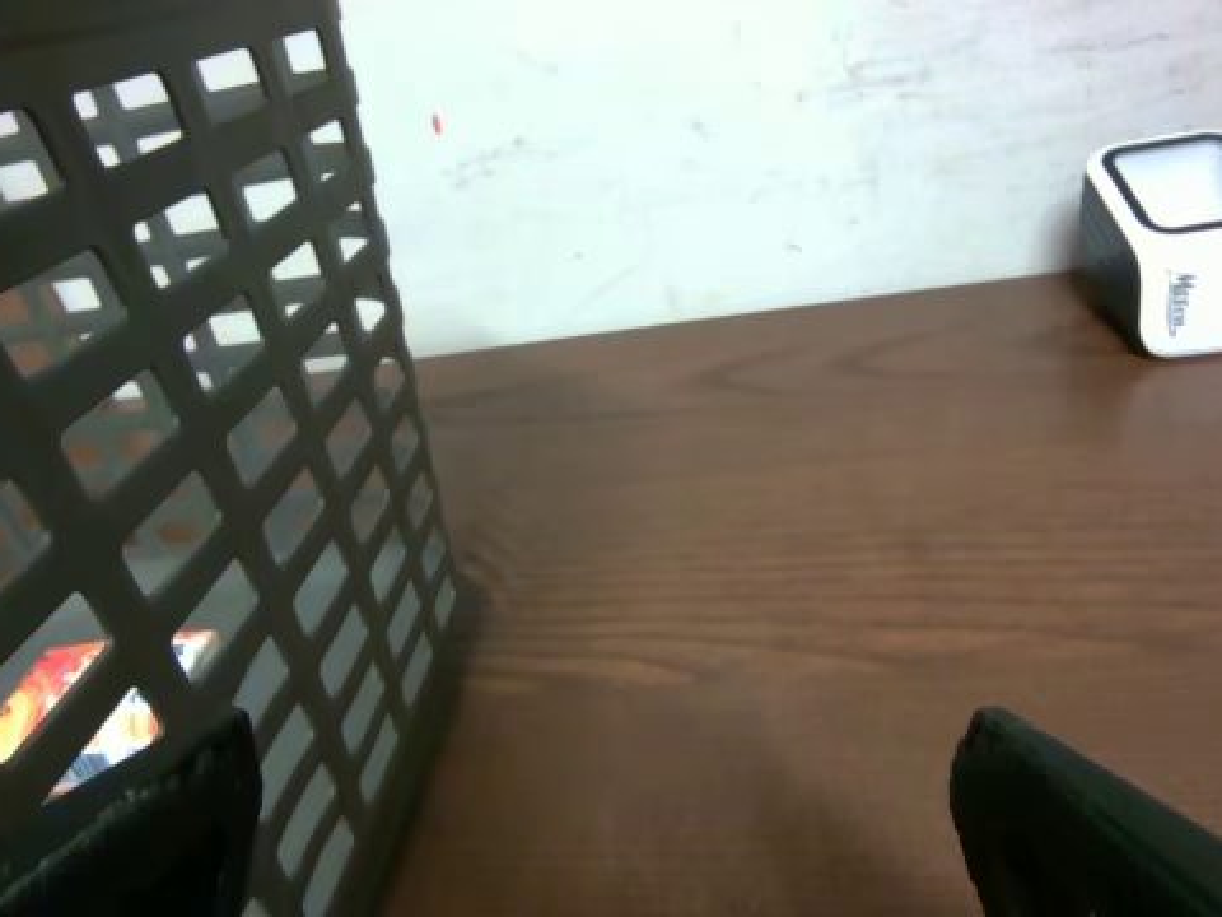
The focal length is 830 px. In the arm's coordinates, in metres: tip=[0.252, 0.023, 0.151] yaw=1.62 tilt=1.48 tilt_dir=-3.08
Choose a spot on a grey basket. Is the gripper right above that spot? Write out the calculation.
Grey basket: pixel (64, 403)
Spot straight below the gripper: below the image
Gap right in the image ≈ -0.084 m
Gap up in the image ≈ 0.057 m
Image right, in the arm's axes = (cos(yaw), sin(yaw)) = (cos(1.62), sin(1.62)) = (-0.049, 0.999)
Image up, in the arm's axes = (-sin(yaw), cos(yaw)) = (-0.999, -0.049)
Move = gap right × image right + gap up × image up = -0.084 × (-0.049, 0.999) + 0.057 × (-0.999, -0.049) = (-0.053, -0.087) m
New position = tip + move = (0.252, 0.023) + (-0.053, -0.087) = (0.199, -0.064) m
Distance to move = √((-0.053)² + (-0.087)²) = 0.102 m
Lined up (within 0.02 m)? 0.102 ≥ 0.02, so no
